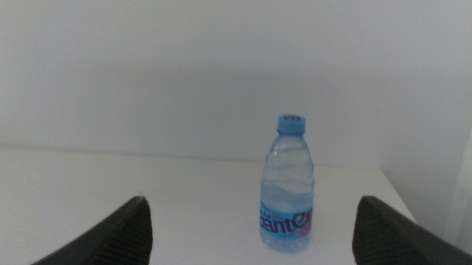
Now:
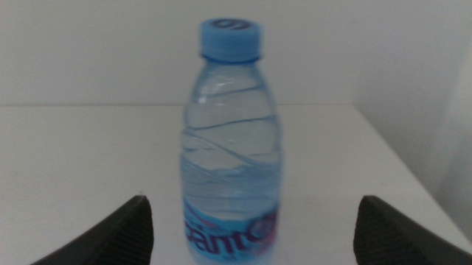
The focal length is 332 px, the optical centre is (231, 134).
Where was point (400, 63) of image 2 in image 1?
[415, 141]
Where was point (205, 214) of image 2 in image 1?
[272, 208]
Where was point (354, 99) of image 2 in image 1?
[380, 164]
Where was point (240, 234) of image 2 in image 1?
[289, 221]
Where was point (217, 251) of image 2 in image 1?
[276, 231]
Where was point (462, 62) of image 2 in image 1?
[465, 142]
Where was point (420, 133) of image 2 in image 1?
[438, 196]
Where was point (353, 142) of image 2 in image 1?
[374, 193]
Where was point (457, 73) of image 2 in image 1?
[462, 150]
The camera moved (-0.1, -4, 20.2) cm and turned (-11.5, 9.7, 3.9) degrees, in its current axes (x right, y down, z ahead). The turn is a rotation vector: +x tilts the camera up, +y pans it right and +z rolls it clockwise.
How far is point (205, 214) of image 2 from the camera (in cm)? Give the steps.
Match in image 1: (272, 208)
Lens distortion: small
Corrected for the turn = (272, 208) rotated by (11.5, -9.7, -3.9) degrees = (218, 139)
Disparity in y = 139 - 214 = -75 px
Pixels from centre = 139 - 134 = 5 px
Depth = (focal length * move down - pixels from centre * move ahead) / disparity = (332 * (-4) - 5 * 20.2) / (-75) = (-1328 - 101) / (-75) = -1429 / (-75) = 19.1 cm
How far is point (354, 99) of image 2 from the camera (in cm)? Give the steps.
Match in image 1: (380, 164)
Lens distortion: small
Corrected for the turn = (380, 164) rotated by (11.5, -9.7, -3.9) degrees = (316, 89)
Disparity in x = 316 - 354 = -38 px
Pixels from centre = 316 - 231 = 85 px
Depth = (focal length * move right - pixels from centre * move ahead) / disparity = (332 * (-0.1) - 85 * 20.2) / (-38) = (-33.2 - 1717) / (-38) = -1750.2 / (-38) = 46.1 cm
